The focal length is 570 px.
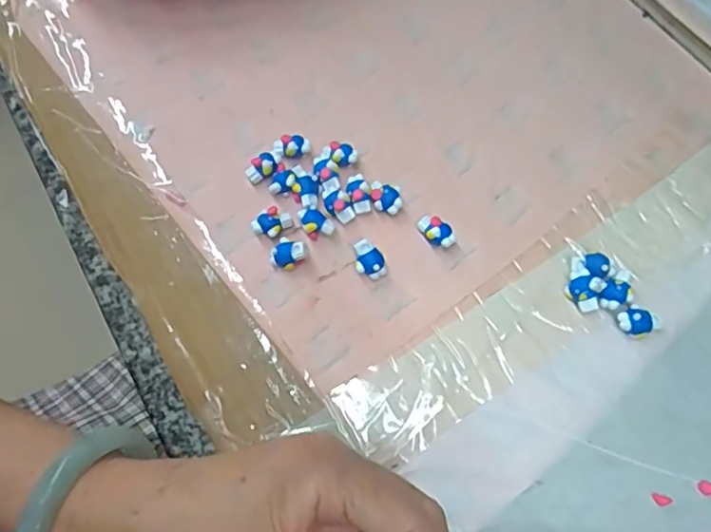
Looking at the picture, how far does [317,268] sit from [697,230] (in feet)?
0.698

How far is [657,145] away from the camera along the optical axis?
34.3cm

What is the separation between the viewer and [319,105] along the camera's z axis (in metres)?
0.357

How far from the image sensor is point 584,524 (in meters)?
0.270

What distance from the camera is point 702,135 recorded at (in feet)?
1.124

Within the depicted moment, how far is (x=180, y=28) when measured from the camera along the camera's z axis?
0.382 metres

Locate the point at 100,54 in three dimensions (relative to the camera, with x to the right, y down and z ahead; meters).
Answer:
(-0.168, -0.139, 0.377)

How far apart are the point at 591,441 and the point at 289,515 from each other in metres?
0.166

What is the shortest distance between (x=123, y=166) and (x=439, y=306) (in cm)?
20.6

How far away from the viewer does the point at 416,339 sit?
0.301 metres

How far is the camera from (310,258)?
31.7 cm

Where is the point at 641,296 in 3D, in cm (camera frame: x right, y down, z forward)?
(15.0, 1.6, 30.2)

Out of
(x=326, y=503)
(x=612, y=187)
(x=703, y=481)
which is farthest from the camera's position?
(x=612, y=187)

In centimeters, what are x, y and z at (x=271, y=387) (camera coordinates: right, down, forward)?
(-4.3, 6.2, 29.5)

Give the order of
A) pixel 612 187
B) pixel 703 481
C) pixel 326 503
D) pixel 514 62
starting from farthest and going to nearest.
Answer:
pixel 514 62
pixel 612 187
pixel 703 481
pixel 326 503

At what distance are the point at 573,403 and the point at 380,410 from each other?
9.7cm

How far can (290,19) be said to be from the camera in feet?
1.258

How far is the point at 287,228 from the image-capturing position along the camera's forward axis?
1.054 feet

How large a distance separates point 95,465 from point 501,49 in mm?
327

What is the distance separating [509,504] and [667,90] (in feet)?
0.878

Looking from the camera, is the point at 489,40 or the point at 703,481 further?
the point at 489,40

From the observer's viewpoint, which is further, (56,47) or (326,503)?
(56,47)
